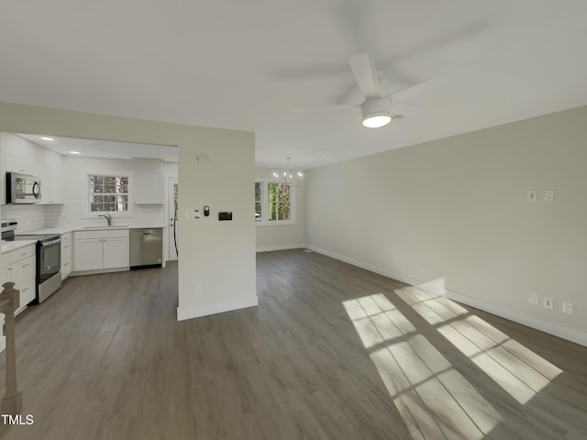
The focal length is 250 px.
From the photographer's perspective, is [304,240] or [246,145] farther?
[304,240]

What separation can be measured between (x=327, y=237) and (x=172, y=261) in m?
4.08

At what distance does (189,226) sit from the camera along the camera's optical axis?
3232 millimetres

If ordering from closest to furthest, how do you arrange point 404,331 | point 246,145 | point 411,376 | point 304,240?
point 411,376 < point 404,331 < point 246,145 < point 304,240

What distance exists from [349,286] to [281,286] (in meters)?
1.23

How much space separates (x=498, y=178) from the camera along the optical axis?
3.32 m

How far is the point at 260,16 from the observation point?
139 cm

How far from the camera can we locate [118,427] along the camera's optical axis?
5.49 feet

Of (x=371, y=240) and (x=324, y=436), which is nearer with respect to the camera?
(x=324, y=436)

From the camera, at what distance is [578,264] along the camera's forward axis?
2715 millimetres

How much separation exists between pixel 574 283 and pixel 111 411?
4.53 metres

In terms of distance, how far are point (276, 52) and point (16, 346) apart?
12.4 feet

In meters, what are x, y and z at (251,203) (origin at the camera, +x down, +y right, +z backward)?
(-0.23, -0.60, -3.58)

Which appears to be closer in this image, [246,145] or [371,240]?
[246,145]

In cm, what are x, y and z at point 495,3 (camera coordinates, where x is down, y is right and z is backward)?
(-114, 106, -131)

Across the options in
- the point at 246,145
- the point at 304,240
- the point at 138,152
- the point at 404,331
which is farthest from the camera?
the point at 304,240

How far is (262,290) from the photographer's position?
429 centimetres

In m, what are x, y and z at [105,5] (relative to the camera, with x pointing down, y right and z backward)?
(-1.13, -0.99, -1.32)

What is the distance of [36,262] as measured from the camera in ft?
11.6

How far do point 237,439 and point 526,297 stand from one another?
3.58 meters

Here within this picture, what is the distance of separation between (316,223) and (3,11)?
6.55 meters

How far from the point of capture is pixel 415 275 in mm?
4492

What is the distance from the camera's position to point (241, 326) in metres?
3.06
